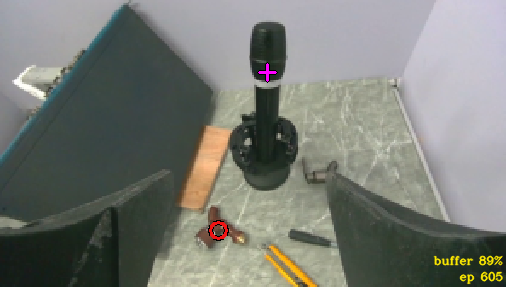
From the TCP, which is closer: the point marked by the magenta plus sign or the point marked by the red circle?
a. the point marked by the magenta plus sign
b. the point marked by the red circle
a
